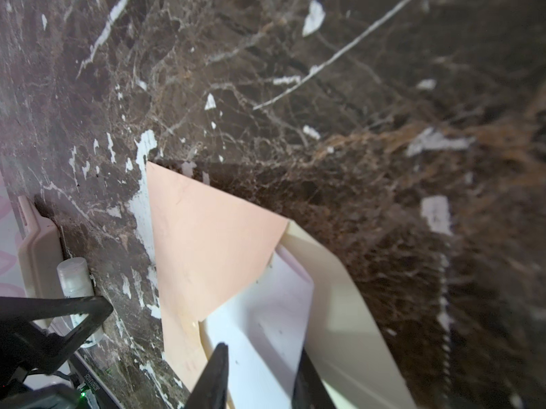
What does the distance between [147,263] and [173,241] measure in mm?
53

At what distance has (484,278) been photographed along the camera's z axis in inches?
2.71

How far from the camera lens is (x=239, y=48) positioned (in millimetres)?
90

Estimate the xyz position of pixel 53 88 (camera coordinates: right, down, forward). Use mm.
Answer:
(-193, -95, 188)

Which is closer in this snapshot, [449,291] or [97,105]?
[449,291]

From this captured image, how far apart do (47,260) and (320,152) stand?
0.348 meters

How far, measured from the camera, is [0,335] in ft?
0.460

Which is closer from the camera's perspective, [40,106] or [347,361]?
[347,361]

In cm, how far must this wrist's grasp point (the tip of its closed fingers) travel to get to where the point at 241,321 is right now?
1.5

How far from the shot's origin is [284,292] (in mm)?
91

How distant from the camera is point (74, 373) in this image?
1.221 ft

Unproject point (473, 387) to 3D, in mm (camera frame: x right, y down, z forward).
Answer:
(63, 54, 76)

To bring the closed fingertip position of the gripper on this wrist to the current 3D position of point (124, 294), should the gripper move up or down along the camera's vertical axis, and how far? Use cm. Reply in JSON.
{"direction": "down", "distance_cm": 2.9}

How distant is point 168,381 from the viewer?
19.9 cm

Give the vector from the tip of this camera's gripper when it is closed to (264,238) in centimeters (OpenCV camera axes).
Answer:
(0.4, -3.7, 0.2)

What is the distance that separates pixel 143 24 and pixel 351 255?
5.68 inches

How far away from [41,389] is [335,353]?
0.452 feet

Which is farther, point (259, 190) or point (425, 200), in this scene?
point (259, 190)

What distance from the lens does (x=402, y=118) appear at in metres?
0.070

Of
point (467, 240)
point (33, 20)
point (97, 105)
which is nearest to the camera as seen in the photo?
point (467, 240)

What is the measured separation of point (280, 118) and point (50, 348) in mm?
222

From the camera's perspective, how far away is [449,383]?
3.14 inches

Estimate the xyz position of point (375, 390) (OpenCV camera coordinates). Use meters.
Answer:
(0.038, 0.066, 0.089)

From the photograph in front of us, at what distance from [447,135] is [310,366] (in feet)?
0.251

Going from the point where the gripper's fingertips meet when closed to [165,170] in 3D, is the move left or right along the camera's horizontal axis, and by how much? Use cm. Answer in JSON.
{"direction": "left", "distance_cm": 5.5}

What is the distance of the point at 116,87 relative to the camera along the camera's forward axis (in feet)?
0.454

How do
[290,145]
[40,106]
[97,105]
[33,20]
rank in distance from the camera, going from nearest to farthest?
[290,145]
[97,105]
[33,20]
[40,106]
